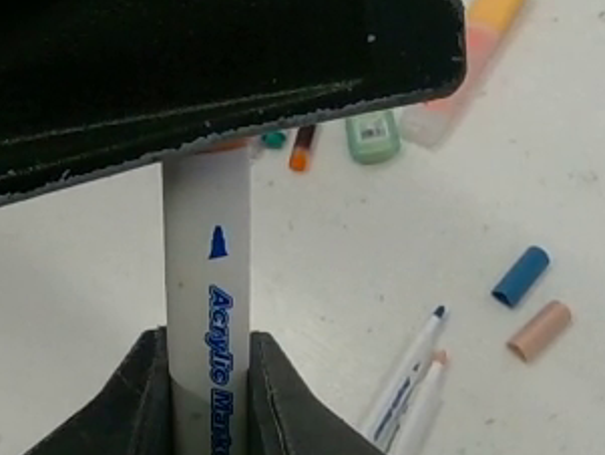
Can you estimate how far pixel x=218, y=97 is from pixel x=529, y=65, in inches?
15.4 inches
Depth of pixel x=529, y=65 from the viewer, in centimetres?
45.1 centimetres
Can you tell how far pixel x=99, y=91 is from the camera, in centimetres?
8.8 centimetres
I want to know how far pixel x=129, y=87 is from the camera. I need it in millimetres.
88 millimetres
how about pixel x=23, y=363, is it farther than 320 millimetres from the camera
Yes
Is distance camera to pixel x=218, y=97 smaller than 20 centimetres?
Yes
